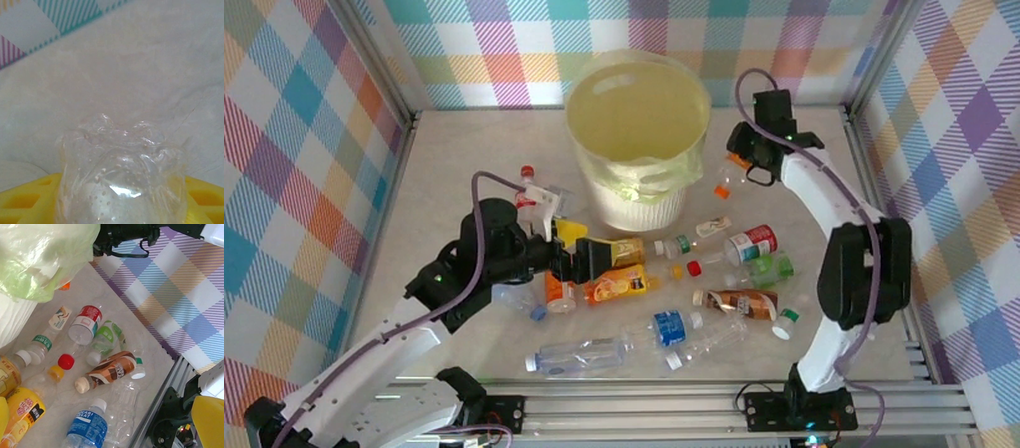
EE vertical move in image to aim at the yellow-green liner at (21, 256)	Up
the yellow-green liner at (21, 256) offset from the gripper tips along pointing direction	8.1 centimetres
